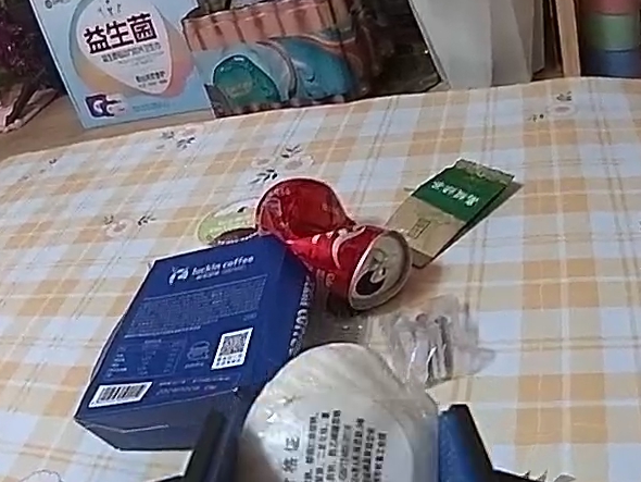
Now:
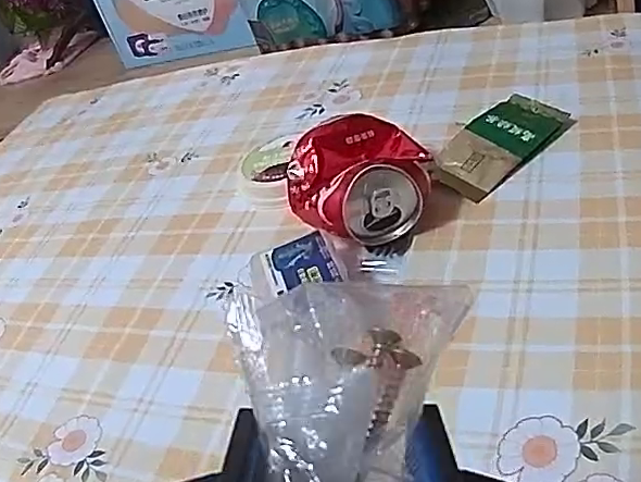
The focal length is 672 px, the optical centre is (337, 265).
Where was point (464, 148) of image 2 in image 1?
[411, 214]
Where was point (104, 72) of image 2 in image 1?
[63, 131]
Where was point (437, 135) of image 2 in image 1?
[385, 201]
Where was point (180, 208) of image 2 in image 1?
[137, 270]
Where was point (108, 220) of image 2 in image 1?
[67, 280]
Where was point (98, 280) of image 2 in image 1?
[57, 339]
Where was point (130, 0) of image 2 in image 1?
[90, 60]
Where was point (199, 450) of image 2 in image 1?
out of view
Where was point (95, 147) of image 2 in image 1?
[54, 207]
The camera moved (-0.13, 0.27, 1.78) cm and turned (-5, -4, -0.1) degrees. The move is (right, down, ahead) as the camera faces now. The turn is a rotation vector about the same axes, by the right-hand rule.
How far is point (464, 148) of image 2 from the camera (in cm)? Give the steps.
In image 1: (411, 214)
Lens distortion: small
Corrected for the turn = (411, 214) rotated by (5, 4, 0.1) degrees = (460, 154)
Disparity in y = 154 - 148 = 6 px, too small to triangulate
Depth: about 47.5 cm
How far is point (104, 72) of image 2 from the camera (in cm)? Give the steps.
In image 1: (63, 131)
Lens distortion: too large to triangulate
Depth: about 100.5 cm
